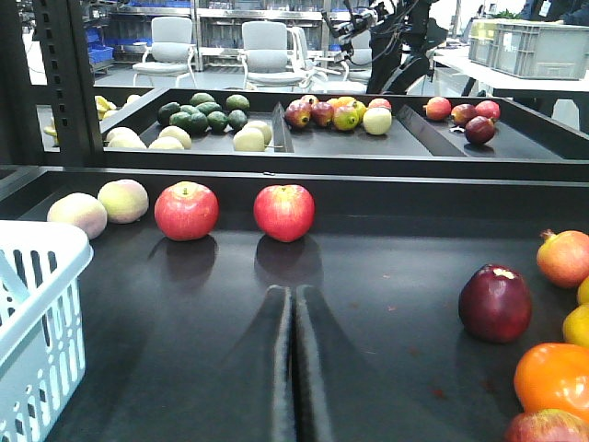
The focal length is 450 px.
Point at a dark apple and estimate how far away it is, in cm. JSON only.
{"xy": [187, 207], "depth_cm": 69.2}
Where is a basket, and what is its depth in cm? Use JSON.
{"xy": [43, 255], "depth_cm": 43.7}
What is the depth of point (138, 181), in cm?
81.9
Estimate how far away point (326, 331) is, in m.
0.09
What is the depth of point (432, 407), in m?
0.44
